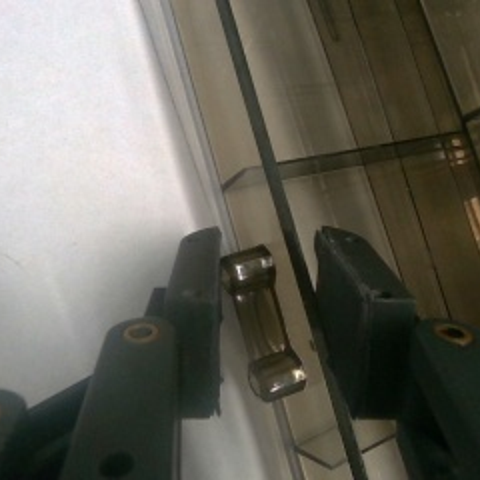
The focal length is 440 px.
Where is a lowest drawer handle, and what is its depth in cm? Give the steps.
Position in the image: (277, 375)
Edge pixels: (242, 253), (282, 397)
Span in the image = √((282 − 242)² + (397 − 253)²) = 149 px
Real span ≈ 2.9 cm
Distance = focal length × real span ÷ span in the image = 440 × 2.9 ÷ 149 = 8.6 cm
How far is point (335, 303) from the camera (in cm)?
8.2
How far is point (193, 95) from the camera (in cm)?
11.1
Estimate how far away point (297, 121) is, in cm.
13.0
